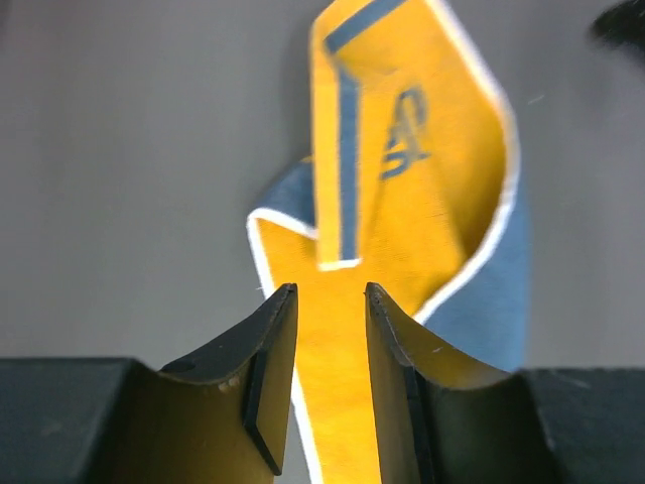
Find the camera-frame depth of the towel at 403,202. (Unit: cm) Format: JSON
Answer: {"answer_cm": 26.5}
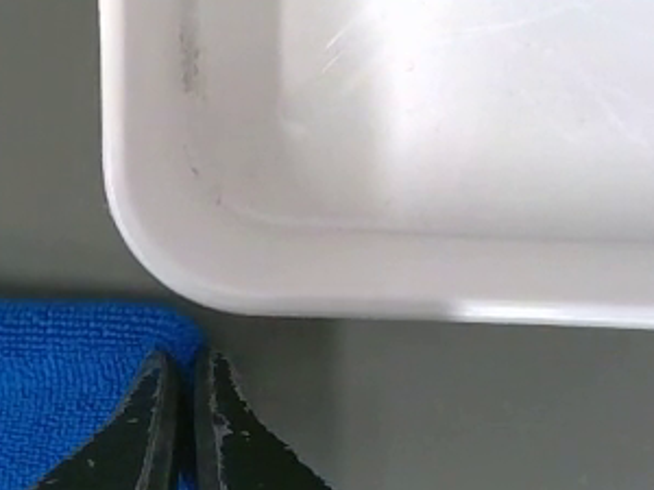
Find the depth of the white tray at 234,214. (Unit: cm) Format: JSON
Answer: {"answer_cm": 11.5}
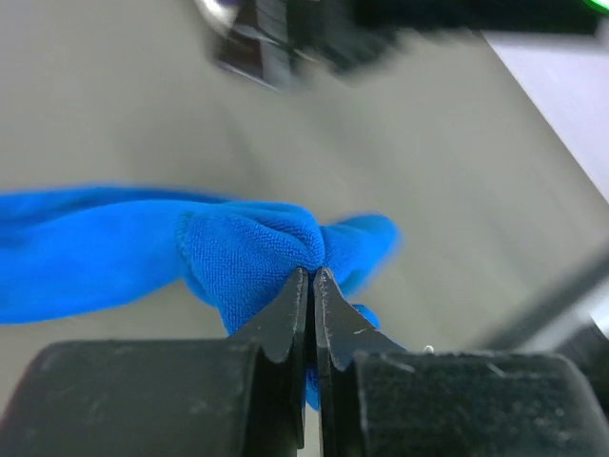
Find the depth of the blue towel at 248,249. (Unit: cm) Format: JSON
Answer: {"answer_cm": 14.9}
